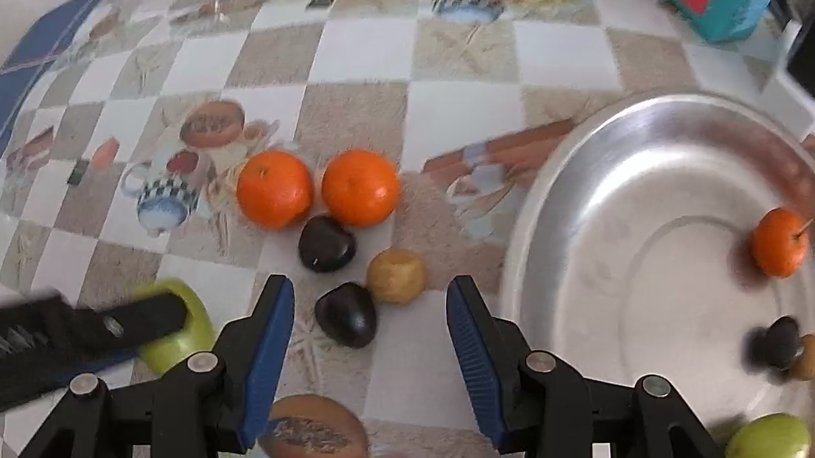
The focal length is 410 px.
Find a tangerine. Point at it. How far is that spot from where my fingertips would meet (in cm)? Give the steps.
Where the fingertips would meet: pixel (369, 293), depth ~ 12.9 cm
Tangerine: pixel (359, 188), depth ~ 17.9 cm
Ahead = object depth - fingertip depth = 17.9 - 12.9 = 5.0 cm
Right of the fingertips ~ -0.4 cm
Down from the fingertips ~ -3.4 cm
Straight-line distance = sqrt(ahead**2 + right**2 + down**2) = sqrt(5.0**2 + (-0.4)**2 + (-3.4)**2) = 6.1 cm
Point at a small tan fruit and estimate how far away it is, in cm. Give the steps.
Location: (395, 271)
Edge pixels: (367, 272), (426, 279)
Size in the image = sqrt((426 - 367)**2 + (279 - 272)**2) = 59 px
Physical size ~ 2.5 cm
Depth = focal length * physical size / size in the image = 410 * 2.5 / 59 = 17.4 cm
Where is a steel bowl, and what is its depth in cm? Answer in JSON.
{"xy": [631, 274], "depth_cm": 15.8}
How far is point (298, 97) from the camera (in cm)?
25.1
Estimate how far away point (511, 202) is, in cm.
19.0
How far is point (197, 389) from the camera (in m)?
0.07
